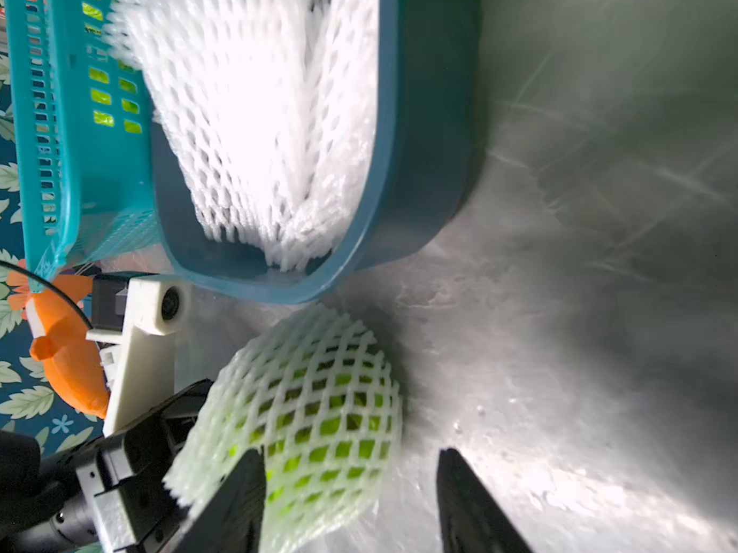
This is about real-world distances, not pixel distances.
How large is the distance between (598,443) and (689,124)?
0.09 m

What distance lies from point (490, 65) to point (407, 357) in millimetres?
114

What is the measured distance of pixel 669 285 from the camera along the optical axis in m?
0.11

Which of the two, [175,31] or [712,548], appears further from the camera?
[175,31]

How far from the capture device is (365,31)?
0.373 ft

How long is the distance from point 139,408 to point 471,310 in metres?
0.20

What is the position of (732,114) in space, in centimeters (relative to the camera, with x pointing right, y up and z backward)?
(8.9, 3.8, -9.5)

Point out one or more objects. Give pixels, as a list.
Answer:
- white foam net (311, 396)
- dark blue tray (421, 174)

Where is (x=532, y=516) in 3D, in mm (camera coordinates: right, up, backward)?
(58, -80, -137)

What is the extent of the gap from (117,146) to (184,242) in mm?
57

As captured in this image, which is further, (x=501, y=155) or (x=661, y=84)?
(x=501, y=155)

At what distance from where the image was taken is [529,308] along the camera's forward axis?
0.13 metres

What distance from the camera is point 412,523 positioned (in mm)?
173

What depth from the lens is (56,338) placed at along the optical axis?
1.616 feet

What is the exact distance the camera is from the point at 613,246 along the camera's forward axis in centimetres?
11.3

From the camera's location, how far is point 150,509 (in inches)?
7.07

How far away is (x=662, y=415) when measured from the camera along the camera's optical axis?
0.11 m
